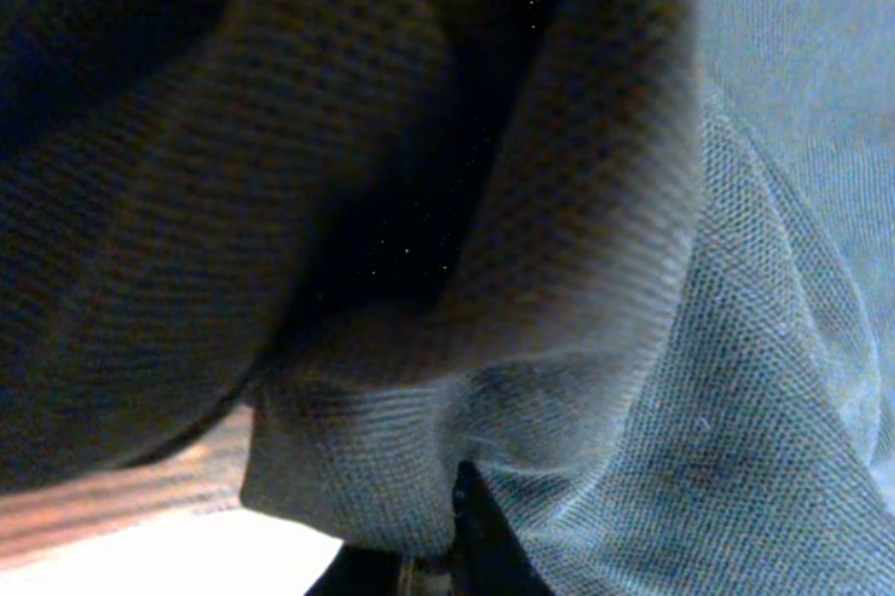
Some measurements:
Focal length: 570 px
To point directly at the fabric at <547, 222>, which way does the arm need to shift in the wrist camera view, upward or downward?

up

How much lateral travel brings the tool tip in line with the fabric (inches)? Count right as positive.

+0.6

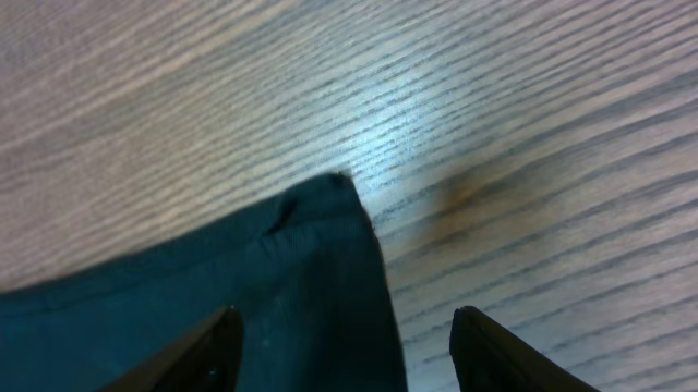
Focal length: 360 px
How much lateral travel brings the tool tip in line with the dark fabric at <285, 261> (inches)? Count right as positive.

-1.0

